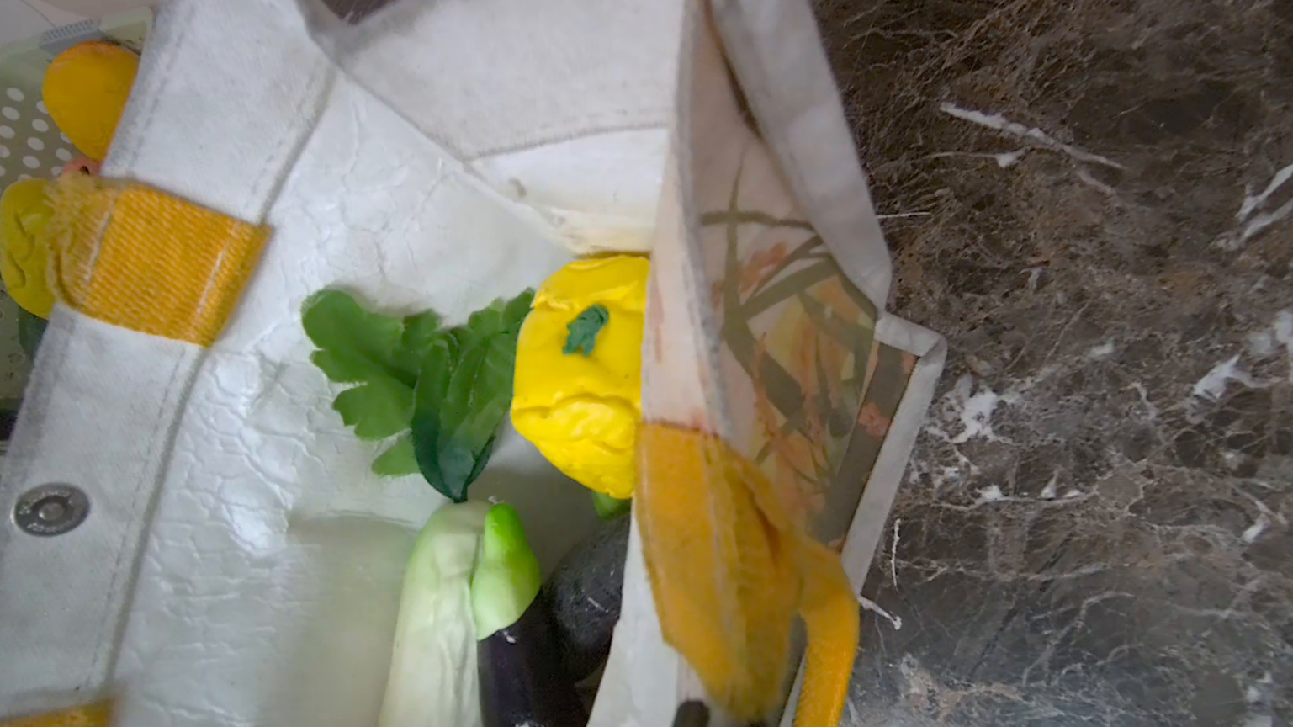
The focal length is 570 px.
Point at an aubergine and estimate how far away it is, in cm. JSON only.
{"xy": [532, 716], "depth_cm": 19.1}
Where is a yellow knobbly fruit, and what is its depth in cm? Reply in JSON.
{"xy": [578, 358], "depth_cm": 14.9}
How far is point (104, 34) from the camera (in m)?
0.40
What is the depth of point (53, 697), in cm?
15.9
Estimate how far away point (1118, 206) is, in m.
0.25
